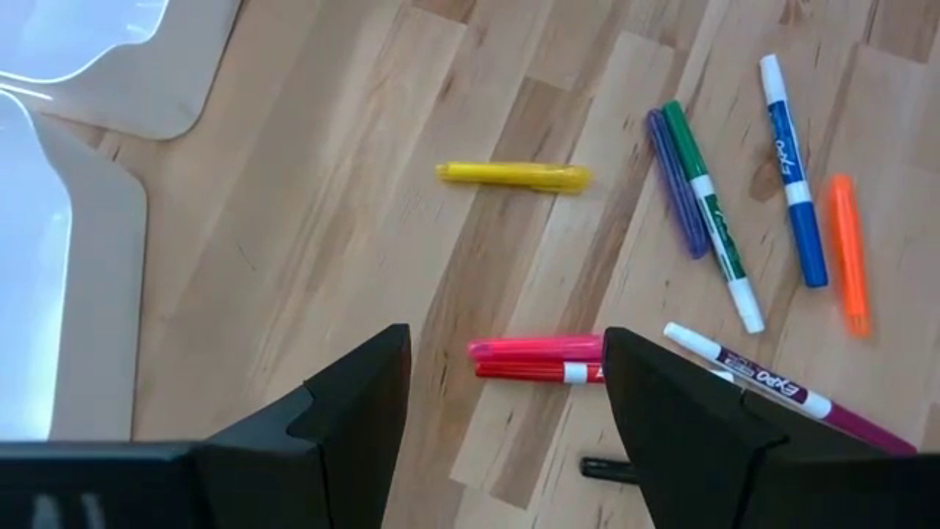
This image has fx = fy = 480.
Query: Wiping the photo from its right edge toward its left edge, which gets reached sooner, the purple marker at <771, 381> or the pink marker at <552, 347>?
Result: the purple marker
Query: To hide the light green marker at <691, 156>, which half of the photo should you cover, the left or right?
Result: right
